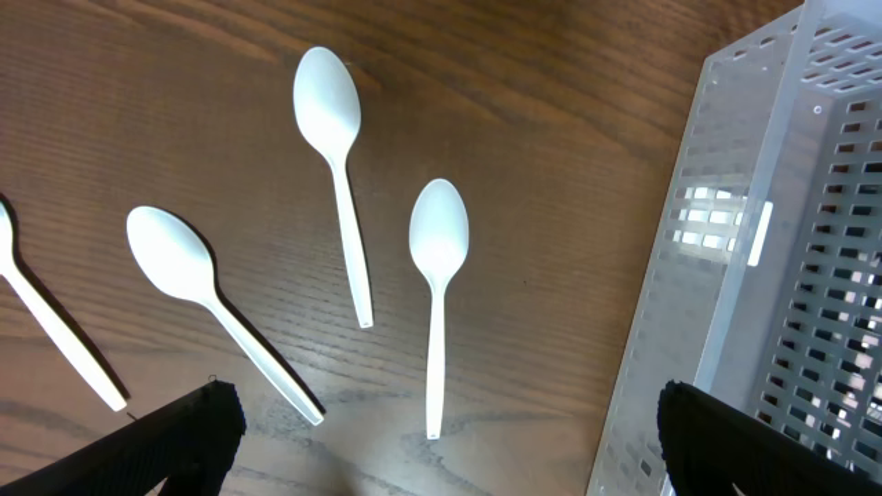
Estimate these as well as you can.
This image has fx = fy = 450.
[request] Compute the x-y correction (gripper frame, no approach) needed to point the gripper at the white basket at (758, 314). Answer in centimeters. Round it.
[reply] Right 22 cm / down 11 cm
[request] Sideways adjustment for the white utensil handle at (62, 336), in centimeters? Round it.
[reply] Left 22 cm
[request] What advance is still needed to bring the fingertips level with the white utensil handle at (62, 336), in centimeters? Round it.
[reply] Around 14 cm
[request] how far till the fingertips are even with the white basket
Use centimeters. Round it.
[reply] Around 19 cm
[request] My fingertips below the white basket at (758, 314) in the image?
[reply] Yes
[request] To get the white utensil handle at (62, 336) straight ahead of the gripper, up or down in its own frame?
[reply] Down
